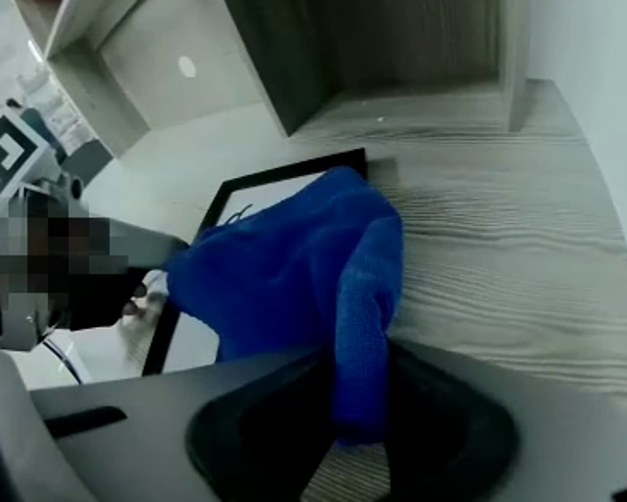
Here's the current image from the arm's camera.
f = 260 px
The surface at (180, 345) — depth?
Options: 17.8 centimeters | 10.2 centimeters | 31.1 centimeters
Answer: 17.8 centimeters
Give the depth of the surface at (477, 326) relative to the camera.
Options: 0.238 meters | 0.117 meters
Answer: 0.117 meters
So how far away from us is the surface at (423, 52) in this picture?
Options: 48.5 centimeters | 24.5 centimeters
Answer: 24.5 centimeters
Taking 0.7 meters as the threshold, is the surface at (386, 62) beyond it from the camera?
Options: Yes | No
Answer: No
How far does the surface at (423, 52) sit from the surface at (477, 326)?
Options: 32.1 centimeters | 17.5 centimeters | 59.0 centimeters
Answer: 32.1 centimeters
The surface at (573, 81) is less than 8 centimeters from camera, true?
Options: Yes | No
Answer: No
